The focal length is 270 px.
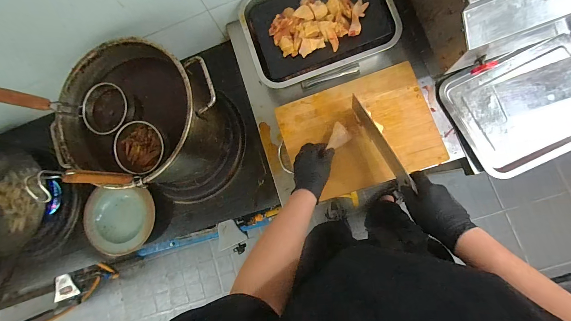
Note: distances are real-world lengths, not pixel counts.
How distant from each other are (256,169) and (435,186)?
453 mm

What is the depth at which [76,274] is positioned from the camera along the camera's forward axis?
87.2cm

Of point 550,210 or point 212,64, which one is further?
point 550,210

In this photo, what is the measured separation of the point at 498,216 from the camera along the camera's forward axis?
123.3 centimetres

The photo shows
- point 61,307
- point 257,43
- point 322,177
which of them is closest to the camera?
point 322,177

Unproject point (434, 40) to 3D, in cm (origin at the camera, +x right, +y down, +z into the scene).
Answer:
(31.8, -25.6, 56.9)

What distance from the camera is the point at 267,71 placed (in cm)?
64.7

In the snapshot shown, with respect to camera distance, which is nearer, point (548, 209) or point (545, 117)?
point (545, 117)

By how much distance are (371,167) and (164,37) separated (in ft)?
2.090

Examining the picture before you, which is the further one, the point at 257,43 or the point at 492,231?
the point at 492,231

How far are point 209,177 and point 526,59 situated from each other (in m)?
0.833

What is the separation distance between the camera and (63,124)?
1.879ft

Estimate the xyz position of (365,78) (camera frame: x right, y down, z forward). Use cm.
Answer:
(19.2, -19.7, 64.0)

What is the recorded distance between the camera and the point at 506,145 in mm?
606

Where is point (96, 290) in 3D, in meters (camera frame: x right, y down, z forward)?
(-1.007, 0.691, 1.420)

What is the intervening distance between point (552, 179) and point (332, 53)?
1.317 meters

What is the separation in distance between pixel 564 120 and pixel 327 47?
54.4 cm

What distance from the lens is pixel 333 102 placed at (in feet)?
2.138

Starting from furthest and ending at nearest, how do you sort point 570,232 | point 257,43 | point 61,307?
point 61,307
point 570,232
point 257,43

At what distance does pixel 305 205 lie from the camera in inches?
20.26

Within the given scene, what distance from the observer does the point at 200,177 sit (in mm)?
752

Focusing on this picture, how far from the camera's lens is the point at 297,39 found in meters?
0.641

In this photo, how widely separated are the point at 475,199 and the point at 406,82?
3.203ft
